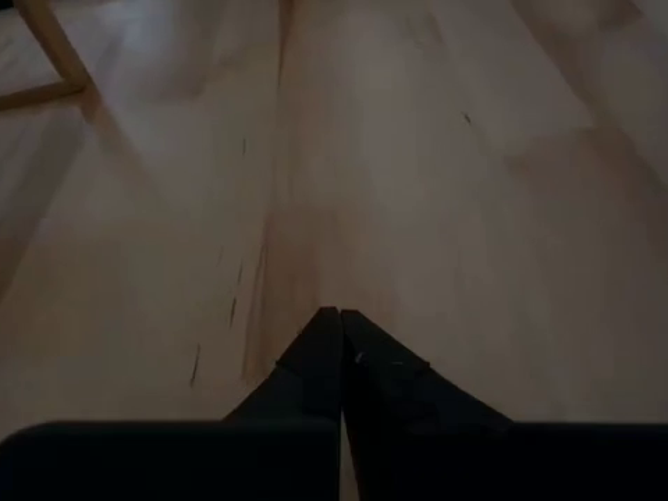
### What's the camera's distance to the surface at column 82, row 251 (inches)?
7.2

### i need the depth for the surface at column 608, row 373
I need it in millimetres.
118

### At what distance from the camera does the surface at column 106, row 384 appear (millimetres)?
138

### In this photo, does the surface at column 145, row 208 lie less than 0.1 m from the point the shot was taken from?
Nope

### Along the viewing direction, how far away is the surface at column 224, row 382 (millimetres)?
133

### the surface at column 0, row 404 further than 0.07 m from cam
Yep

